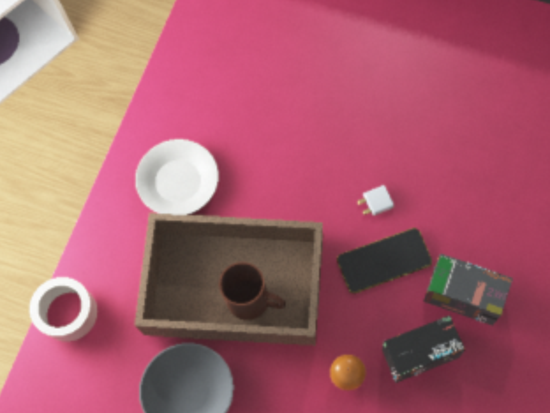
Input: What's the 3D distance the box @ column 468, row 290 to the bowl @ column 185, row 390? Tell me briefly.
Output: I get 0.51 meters.
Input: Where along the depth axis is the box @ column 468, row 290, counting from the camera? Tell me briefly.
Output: 1.36 meters, roughly.
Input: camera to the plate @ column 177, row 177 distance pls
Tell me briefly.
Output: It's about 1.55 meters away.
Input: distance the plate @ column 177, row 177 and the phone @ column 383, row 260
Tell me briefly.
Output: 0.41 meters
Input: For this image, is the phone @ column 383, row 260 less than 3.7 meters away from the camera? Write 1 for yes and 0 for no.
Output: 1
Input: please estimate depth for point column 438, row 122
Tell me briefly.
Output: 1.56 meters from the camera.
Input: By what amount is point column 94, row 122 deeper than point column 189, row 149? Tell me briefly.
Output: Point column 94, row 122 is 0.77 meters farther back.
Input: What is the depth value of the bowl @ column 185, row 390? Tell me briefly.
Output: That's 1.41 meters.
